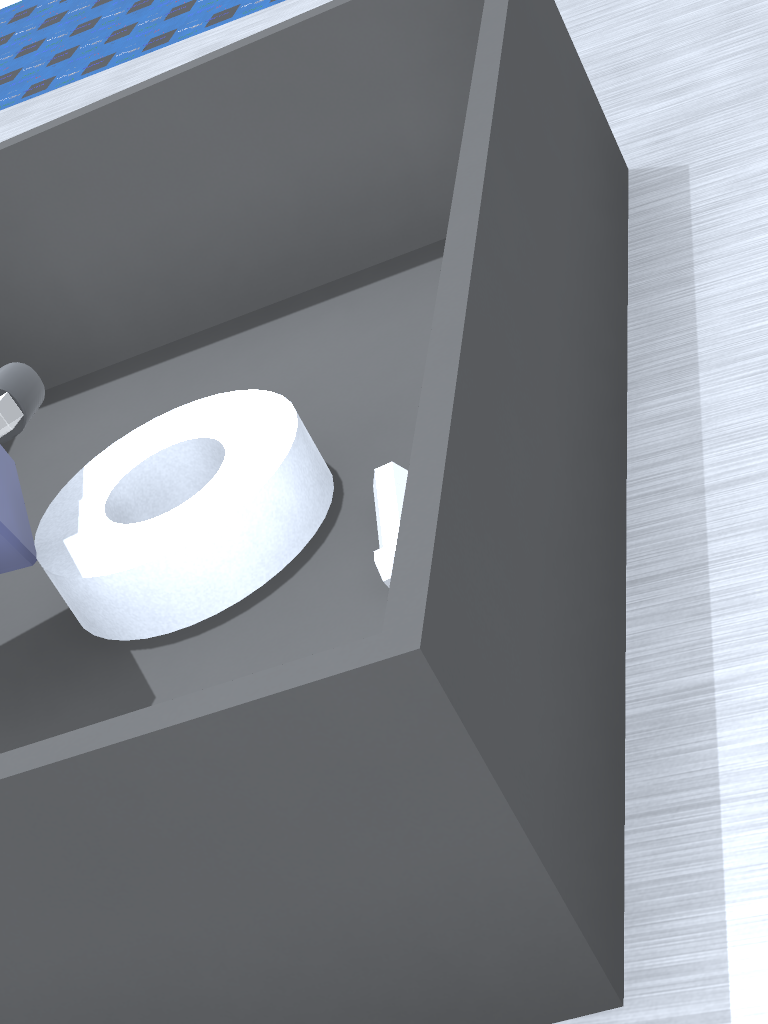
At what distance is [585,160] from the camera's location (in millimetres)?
512

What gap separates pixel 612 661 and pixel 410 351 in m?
0.167

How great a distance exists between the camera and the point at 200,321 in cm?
60.0

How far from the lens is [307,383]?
54.2cm

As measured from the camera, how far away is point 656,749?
1.203 ft

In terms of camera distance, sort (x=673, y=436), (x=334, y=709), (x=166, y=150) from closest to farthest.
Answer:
(x=334, y=709) → (x=673, y=436) → (x=166, y=150)

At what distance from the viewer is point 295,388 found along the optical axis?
54.3cm

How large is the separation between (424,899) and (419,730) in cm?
3.3

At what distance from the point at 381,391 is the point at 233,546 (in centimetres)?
7.6

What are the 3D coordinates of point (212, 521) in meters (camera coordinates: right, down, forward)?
(-0.038, 0.002, 0.461)

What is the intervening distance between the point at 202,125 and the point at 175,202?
25 millimetres

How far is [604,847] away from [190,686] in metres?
0.135

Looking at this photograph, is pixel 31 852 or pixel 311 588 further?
pixel 311 588

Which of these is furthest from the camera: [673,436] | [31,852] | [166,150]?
[166,150]

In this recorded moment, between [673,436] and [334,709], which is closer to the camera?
[334,709]

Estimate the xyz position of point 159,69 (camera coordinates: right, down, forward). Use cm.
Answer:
(-9.1, -18.0, 84.8)

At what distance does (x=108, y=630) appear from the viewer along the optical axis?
0.477m

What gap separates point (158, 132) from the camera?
0.567 m

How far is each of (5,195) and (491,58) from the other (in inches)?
7.07

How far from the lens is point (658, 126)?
1.906ft

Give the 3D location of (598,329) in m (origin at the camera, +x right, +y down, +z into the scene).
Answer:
(0.048, -0.041, 0.463)

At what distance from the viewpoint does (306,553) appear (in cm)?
47.1
